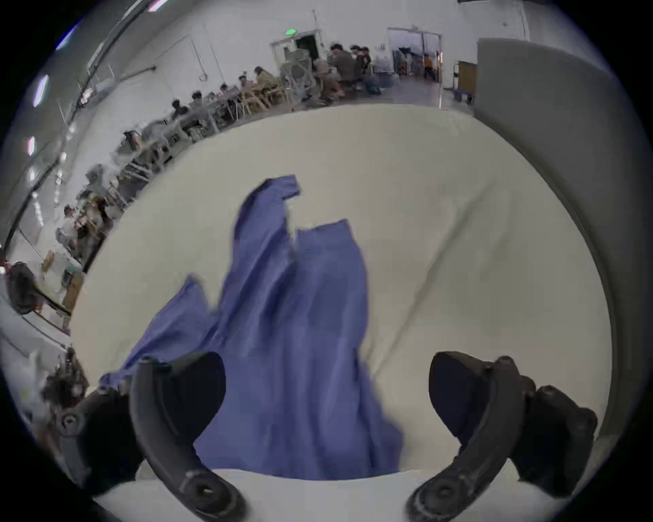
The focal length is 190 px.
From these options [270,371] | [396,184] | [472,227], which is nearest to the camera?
[270,371]

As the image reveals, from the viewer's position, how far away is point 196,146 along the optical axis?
1007 millimetres

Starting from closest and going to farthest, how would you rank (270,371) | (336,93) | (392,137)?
(270,371)
(392,137)
(336,93)

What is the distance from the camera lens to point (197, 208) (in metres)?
0.45

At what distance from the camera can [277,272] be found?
0.27 metres

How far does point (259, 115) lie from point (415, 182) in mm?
4666

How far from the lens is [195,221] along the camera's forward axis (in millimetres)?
413

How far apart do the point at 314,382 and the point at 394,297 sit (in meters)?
0.14

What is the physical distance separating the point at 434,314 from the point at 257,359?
22.5 cm

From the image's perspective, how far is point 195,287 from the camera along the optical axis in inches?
11.38

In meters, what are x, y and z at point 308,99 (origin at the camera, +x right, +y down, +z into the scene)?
(-0.311, -2.781, 2.554)

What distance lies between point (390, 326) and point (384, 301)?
1.29 inches

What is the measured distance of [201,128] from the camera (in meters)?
3.27

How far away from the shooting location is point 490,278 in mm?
216

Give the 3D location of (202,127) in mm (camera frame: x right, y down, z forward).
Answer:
(-2979, -3205, 3268)

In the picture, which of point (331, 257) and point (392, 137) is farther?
point (392, 137)

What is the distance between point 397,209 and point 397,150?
24.7 cm

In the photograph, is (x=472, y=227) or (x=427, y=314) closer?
(x=427, y=314)

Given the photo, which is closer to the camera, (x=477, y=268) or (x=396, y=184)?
(x=477, y=268)

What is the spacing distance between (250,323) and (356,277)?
0.503 feet

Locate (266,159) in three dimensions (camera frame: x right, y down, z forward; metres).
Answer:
(-0.186, -0.313, 0.526)

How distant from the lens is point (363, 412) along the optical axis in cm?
16.0

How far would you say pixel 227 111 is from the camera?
11.279ft
